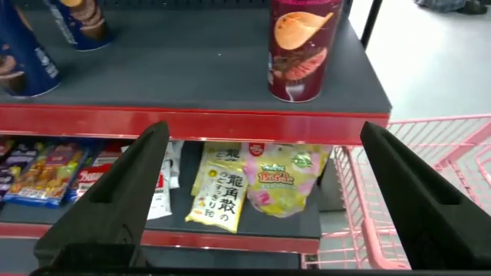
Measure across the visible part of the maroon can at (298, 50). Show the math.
Actual size ≈ 5.9 cm
Endpoints: (269, 49), (328, 51)
Size in the image = √((328 - 269)² + (51 - 49)²) = 59 px
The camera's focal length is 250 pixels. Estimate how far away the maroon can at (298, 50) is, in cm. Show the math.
Depth = focal length · actual size / size in the image = 250 · 5.9 / 59 = 25.0 cm
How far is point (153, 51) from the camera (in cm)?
39.6
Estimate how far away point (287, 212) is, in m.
0.63
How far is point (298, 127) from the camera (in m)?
0.29
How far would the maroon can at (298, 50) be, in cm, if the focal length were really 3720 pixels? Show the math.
Depth = focal length · actual size / size in the image = 3720 · 5.9 / 59 = 372.0 cm
